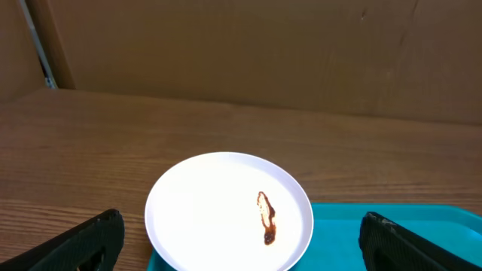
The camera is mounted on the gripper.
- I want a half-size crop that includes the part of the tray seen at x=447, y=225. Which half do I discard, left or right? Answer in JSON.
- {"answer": "left"}
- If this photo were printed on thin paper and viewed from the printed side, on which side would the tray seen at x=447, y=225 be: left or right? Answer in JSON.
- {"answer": "right"}
